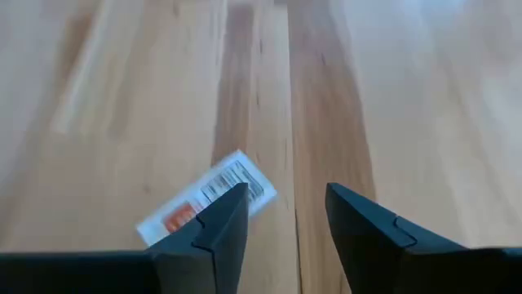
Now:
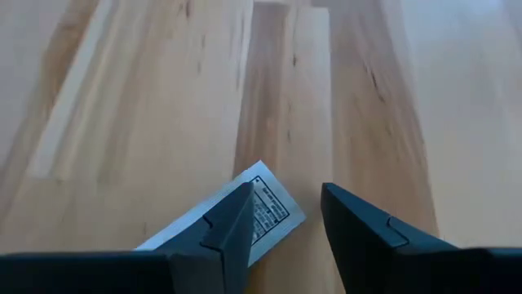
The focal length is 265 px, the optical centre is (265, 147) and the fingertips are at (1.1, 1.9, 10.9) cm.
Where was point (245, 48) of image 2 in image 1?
[221, 41]
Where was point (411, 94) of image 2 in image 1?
[353, 78]
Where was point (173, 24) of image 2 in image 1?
[164, 21]
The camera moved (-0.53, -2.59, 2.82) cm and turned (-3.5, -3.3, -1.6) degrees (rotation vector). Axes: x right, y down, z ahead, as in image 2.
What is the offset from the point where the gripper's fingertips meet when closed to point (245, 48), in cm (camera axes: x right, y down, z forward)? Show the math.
In image 1: (221, 41)
Lens distortion: small
Corrected for the turn = (221, 41) rotated by (3.5, 3.3, 1.6) degrees = (239, 22)
Shift in y = 22 - 48 = -26 px
Pixels from centre = 22 - 147 = -125 px
Depth = (focal length · move down - pixels from centre · move ahead) / shift = (265 · (-2.59) - (-125) · 2.82) / (-26) = (-686.35 - (-352.5)) / (-26) = -333.85 / (-26) = 12.8 cm
Right of the camera = (x - centre x) · depth / focal length = (245 - 265) · 12.8 / 265 = -1.0 cm
Down from the camera = (y - centre y) · depth / focal length = (48 - 147) · 12.8 / 265 = -4.8 cm
Offset = (right, down, depth) - fingertips = (-1.0, -4.8, 12.8) - (1.1, 1.9, 10.9) = (-2.1, -6.7, 1.9) cm
Between the fingers? no
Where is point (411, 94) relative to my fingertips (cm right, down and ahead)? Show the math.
In image 1: (353, 78)
Lens distortion: small
Corrected for the turn = (353, 78) rotated by (3.5, 3.3, 1.6) degrees = (374, 62)
Shift in x = 374 - 411 = -37 px
Pixels from centre = 374 - 265 = 109 px
Depth = (focal length · move right - pixels from centre · move ahead) / shift = (265 · (-0.53) - 109 · 2.82) / (-37) = (-140.45 - 307.38) / (-37) = -447.83 / (-37) = 12.1 cm
Right of the camera = (x - centre x) · depth / focal length = (411 - 265) · 12.1 / 265 = 6.7 cm
Down from the camera = (y - centre y) · depth / focal length = (94 - 147) · 12.1 / 265 = -2.4 cm
Offset = (right, down, depth) - fingertips = (6.7, -2.4, 12.1) - (1.1, 1.9, 10.9) = (5.6, -4.3, 1.2) cm
Between the fingers? no
